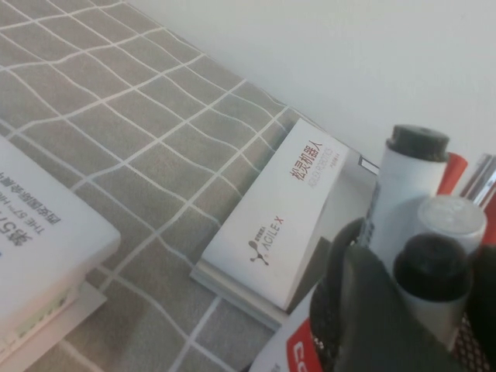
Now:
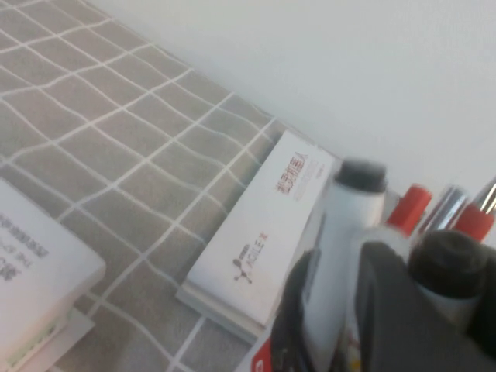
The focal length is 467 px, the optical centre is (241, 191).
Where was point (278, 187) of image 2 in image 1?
[292, 174]
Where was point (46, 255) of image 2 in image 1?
[58, 222]
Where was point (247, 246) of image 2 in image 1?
[263, 228]
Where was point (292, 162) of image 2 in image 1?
[306, 150]
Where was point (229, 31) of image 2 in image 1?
[244, 16]
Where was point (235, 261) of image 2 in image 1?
[250, 243]
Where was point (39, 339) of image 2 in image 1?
[49, 310]
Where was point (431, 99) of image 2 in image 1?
[449, 89]
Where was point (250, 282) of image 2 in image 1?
[267, 264]
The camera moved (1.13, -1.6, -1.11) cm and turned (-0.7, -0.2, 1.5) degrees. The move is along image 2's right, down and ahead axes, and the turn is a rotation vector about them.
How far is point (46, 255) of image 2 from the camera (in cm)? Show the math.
Same point in image 1: (58, 222)
Lens distortion: small
With the camera's turn undone = (58, 222) rotated by (0.7, 0.2, -1.5) degrees = (61, 221)
Parallax in y = 221 - 255 = -34 px
Pixels from centre = 221 - 191 = 30 px
Depth = (focal length * move down - pixels from centre * move ahead) / parallax = (467 * (-1.6) - 30 * (-1.11)) / (-34) = (-747.2 - (-33.3)) / (-34) = -713.9 / (-34) = 21.0 cm
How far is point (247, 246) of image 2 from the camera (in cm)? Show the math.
Same point in image 1: (263, 228)
Lens distortion: small
With the camera's turn undone = (263, 228) rotated by (0.7, 0.2, -1.5) degrees = (265, 222)
Parallax in y = 222 - 246 = -24 px
Pixels from centre = 222 - 191 = 31 px
Depth = (focal length * move down - pixels from centre * move ahead) / parallax = (467 * (-1.6) - 31 * (-1.11)) / (-24) = (-747.2 - (-34.41)) / (-24) = -712.79 / (-24) = 29.7 cm
